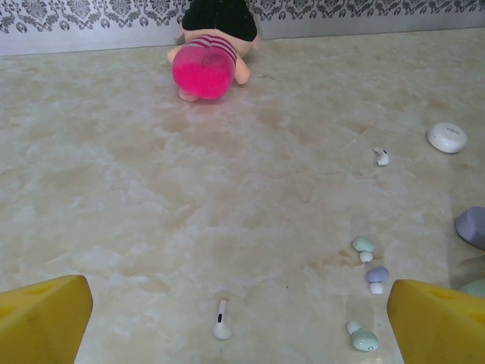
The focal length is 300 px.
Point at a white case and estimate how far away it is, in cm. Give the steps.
Location: (447, 136)
Edges: (434, 124), (460, 150)
Span in the image = sqrt((460 - 434)^2 + (150 - 124)^2) = 37 px
Physical span: about 4.8 cm
Depth = focal length * physical span / span in the image = 300 * 4.8 / 37 = 38.9 cm
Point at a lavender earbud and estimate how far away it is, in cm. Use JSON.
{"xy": [377, 277], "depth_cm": 28.5}
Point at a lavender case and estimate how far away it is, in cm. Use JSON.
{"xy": [474, 226], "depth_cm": 31.2}
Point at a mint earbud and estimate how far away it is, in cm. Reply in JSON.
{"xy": [363, 244], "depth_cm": 30.5}
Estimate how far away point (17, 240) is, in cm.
29.5
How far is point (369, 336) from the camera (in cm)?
25.7
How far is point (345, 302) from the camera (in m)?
0.280
